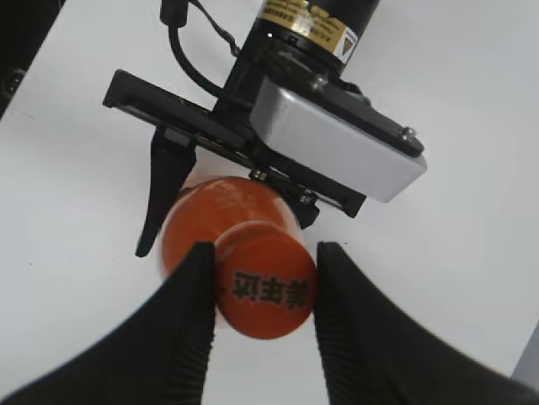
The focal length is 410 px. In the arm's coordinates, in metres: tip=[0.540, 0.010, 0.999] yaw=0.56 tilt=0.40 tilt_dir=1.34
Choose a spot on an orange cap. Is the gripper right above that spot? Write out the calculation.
Orange cap: at (268, 291)
Going straight down, the gripper lands at: (267, 274)
Offset right in the picture ~ -0.004 m
Offset up in the picture ~ 0.000 m
Picture right, in the arm's axes = (cos(yaw), sin(yaw)) = (cos(0.56), sin(0.56)) = (0.847, 0.531)
Picture up, in the arm's axes = (-sin(yaw), cos(yaw)) = (-0.531, 0.847)
Move = offset right * picture right + offset up * picture up = -0.004 * (0.847, 0.531) + 0.000 * (-0.531, 0.847) = (-0.003, -0.002) m
Goal = tip + move = (0.540, 0.010) + (-0.003, -0.002) = (0.537, 0.008) m
Distance to move = sqrt((-0.003)**2 + (-0.002)**2) = 0.004 m
Lined up (within 0.02 m)? 0.004 < 0.02, so yes
